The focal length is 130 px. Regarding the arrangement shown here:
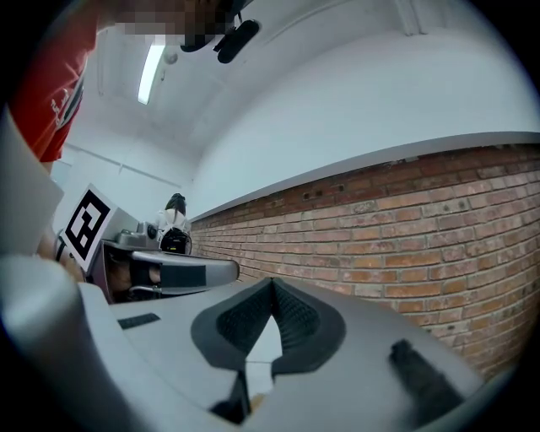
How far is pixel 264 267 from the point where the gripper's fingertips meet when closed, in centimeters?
75.1

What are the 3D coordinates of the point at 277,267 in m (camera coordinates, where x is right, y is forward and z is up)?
(0.031, 0.736, -0.308)

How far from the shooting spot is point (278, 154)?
0.79 metres

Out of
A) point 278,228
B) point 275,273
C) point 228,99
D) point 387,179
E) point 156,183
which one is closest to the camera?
point 387,179

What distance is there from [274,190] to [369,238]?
58.9 centimetres

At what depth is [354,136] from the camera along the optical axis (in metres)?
0.47

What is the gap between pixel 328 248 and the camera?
0.57 meters

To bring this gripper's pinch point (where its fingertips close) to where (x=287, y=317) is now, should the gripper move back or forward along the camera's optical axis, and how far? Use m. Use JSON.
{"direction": "back", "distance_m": 0.023}

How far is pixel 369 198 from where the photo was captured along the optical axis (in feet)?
1.63

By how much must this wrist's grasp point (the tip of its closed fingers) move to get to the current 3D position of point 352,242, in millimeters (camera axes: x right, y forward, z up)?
(362, 399, -65)

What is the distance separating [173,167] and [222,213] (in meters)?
1.91

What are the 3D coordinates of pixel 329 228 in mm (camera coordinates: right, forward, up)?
(282, 594, -61)

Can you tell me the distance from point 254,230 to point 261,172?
0.43 m

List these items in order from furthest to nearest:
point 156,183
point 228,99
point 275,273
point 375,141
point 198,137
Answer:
1. point 198,137
2. point 156,183
3. point 228,99
4. point 275,273
5. point 375,141

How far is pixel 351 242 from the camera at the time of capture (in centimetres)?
50.8

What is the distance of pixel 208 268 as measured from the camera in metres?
0.11

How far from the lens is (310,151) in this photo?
0.62m

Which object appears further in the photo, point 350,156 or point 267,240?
point 267,240

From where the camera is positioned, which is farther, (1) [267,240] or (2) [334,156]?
(1) [267,240]

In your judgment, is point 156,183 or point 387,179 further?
point 156,183

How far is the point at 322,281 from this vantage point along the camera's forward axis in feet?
1.77

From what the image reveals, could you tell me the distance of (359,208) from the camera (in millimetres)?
520

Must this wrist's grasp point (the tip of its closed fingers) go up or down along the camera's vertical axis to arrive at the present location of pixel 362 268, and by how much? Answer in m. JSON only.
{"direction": "down", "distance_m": 0.168}

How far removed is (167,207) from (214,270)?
163.1 centimetres

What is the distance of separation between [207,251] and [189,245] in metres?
0.31

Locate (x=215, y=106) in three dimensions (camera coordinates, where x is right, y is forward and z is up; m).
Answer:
(-0.961, 1.678, 1.862)

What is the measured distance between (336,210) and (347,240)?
154 mm
